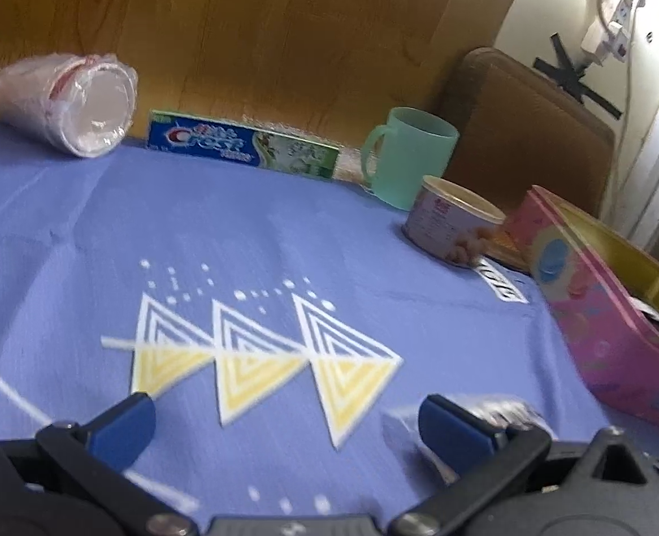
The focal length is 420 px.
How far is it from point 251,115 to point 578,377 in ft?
1.373

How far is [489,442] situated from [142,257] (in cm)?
19.0

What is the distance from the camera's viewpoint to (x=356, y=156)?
491 mm

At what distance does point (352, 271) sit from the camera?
276 millimetres

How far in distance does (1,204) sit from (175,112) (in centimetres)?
19.8

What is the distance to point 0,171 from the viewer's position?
23.2cm

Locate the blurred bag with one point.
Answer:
(399,425)

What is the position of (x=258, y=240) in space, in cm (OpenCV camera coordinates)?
(-4.6, -1.8, 26.9)

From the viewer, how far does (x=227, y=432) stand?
141 millimetres

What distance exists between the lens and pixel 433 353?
0.756ft

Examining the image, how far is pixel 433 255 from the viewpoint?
35.4 centimetres

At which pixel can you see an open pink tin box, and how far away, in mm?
(621, 331), 245 mm

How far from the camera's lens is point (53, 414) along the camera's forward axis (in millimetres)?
116

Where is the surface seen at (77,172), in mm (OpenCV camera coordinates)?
(-185, -75, 268)

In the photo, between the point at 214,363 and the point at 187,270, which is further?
the point at 187,270

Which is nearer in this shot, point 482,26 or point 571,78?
point 482,26

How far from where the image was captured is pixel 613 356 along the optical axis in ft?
0.808

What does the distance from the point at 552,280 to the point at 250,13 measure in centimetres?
40.8

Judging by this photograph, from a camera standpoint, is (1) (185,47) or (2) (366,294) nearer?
(2) (366,294)
